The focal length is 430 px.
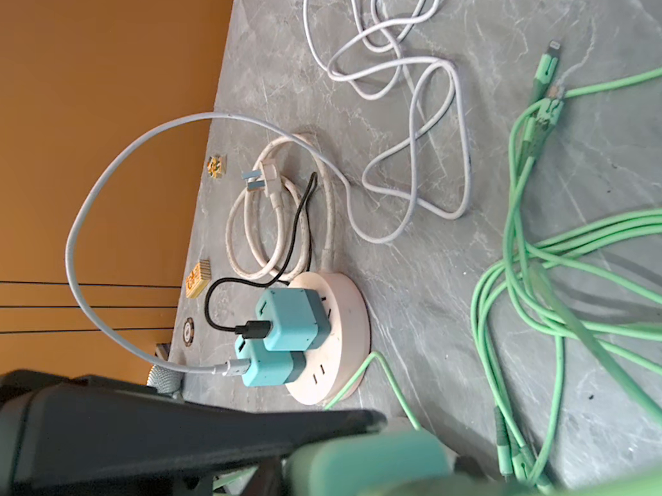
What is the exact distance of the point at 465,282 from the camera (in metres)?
0.272

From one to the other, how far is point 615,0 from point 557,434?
0.213m

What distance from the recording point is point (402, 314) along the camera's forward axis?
31.5cm

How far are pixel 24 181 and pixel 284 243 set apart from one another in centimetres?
42.0

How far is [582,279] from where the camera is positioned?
8.36 inches

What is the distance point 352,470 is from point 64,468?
0.229ft

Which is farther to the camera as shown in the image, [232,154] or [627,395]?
[232,154]

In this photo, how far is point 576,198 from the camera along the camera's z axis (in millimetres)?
217

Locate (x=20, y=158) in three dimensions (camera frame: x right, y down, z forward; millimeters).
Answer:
(-419, -116, 628)

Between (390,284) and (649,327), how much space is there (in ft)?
0.573

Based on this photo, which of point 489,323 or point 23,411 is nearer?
point 23,411

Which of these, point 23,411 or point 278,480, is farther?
point 23,411

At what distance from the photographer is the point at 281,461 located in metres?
0.095

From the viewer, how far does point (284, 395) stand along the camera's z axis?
44.0 centimetres

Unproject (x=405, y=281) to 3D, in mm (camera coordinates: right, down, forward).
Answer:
(56, 22, 316)

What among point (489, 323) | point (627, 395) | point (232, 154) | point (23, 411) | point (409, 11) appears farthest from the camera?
point (232, 154)

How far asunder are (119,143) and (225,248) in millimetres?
248

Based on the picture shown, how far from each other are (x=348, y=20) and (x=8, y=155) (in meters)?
0.506

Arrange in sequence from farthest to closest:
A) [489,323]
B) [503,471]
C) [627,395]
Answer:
[489,323] > [503,471] > [627,395]

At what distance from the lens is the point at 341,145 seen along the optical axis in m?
0.398

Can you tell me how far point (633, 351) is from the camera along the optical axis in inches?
7.50

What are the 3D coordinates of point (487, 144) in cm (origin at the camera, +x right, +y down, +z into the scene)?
(10.0, -6.2, 26.5)

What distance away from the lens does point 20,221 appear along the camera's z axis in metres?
0.648
